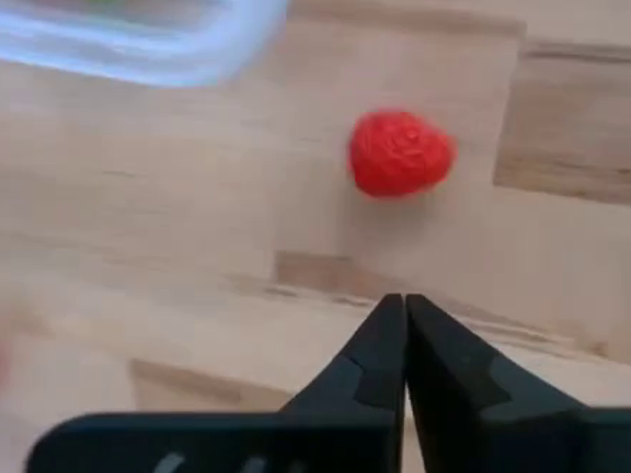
1. Depth-wise, which is further back, the spot at (542, 48) or the spot at (186, 117)?
The spot at (186, 117).
2. Identify whichever of the small red fruit located at (397, 154) and the spot at (174, 240) lies farther from the camera.
The spot at (174, 240).
3. How much extra distance from the camera does the spot at (581, 347) have compared with the spot at (513, 387), in cm?
7.8 cm.
4. What distance is the spot at (86, 368) from the camera at, in cm?
19.9 cm.
5. What's the camera depth reading for the spot at (296, 120), in cm?
14.0 cm.
